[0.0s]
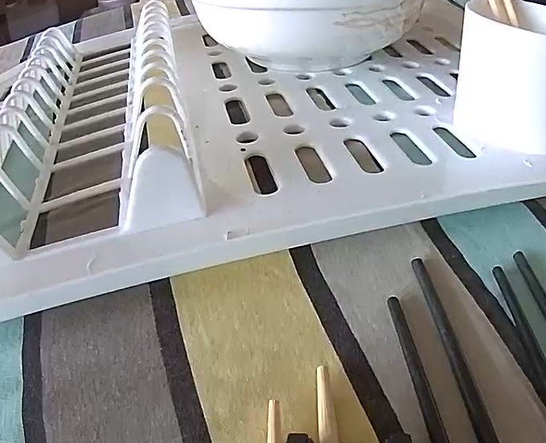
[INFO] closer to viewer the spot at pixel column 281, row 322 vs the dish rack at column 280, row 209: spot at pixel column 281, row 322
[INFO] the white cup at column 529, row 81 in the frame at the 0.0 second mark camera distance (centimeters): 18.7
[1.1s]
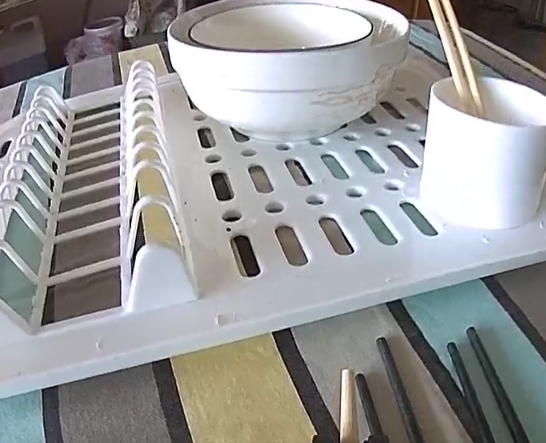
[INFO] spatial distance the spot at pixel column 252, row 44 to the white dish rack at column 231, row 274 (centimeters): 18.9
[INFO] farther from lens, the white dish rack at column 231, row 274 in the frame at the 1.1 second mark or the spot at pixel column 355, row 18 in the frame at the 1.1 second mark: spot at pixel column 355, row 18 in the frame at the 1.1 second mark
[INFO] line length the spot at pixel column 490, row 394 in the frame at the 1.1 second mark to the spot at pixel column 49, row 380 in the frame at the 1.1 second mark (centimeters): 17.8
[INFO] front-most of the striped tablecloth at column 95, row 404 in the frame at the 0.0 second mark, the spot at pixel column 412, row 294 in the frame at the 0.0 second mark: striped tablecloth at column 95, row 404 in the frame at the 0.0 second mark
